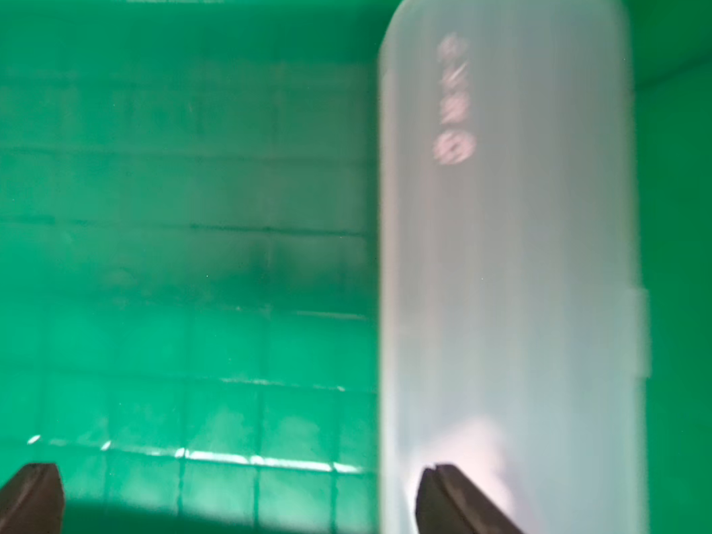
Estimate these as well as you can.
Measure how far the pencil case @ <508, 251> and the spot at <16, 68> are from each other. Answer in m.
0.191
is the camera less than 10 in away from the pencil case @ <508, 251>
yes
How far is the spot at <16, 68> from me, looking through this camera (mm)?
148
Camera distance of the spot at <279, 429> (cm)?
16.6
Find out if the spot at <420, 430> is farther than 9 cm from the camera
yes
